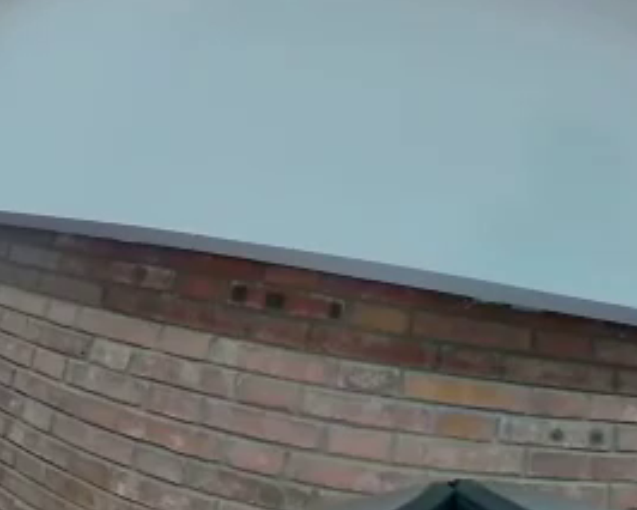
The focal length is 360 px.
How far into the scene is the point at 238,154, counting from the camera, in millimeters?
Roughly 700 millimeters from the viewpoint.

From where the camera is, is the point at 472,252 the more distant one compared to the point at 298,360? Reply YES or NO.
NO

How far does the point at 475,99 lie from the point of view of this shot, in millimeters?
667 millimeters, roughly.

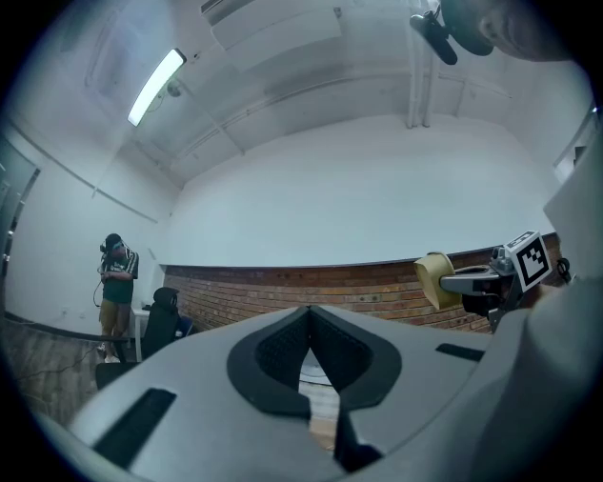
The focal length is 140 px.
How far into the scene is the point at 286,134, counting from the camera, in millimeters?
Roughly 1665 millimeters from the viewpoint.

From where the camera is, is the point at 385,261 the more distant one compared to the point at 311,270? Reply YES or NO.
NO

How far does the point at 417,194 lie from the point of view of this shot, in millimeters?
868 millimeters, roughly.

